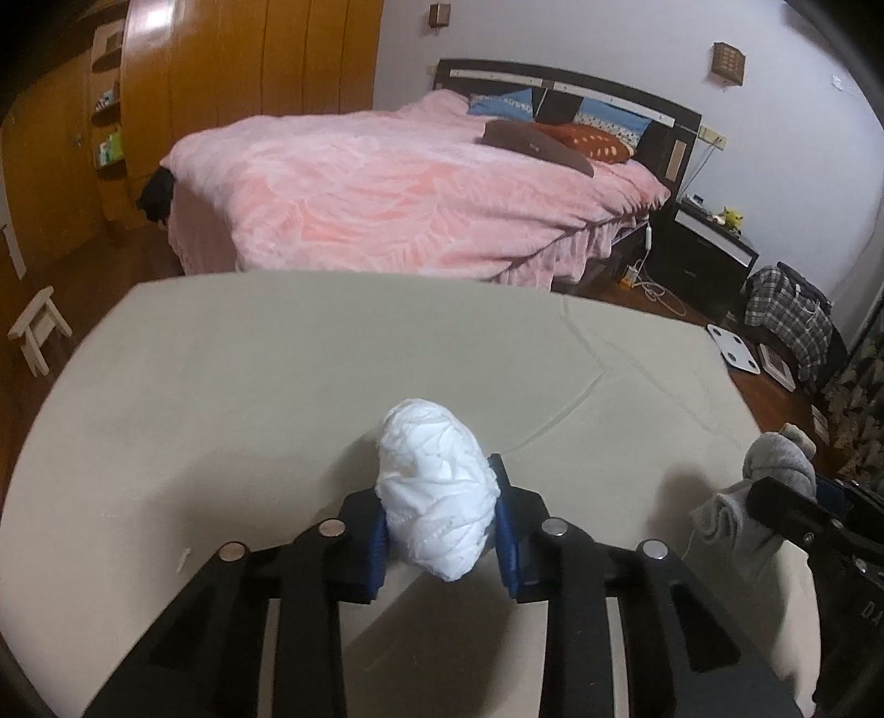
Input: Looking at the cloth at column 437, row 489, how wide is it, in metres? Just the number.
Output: 0.033
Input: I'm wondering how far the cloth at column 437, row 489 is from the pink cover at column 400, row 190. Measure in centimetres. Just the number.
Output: 42.9
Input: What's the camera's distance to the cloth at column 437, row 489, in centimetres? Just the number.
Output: 8.6
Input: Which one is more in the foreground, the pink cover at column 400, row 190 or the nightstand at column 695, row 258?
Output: pink cover
